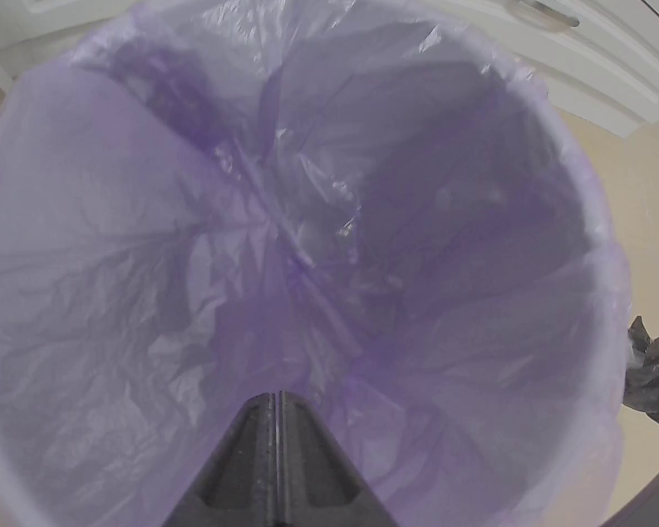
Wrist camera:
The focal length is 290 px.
Input: farther from camera: the surface at (56, 48) or the surface at (73, 11)?
Output: The surface at (56, 48).
Input: What distance is the surface at (471, 16) from the camera at?
Output: Approx. 29.8 cm.
Input: In this picture, how far from the camera is the surface at (47, 38)?
Output: Approx. 25.0 cm.
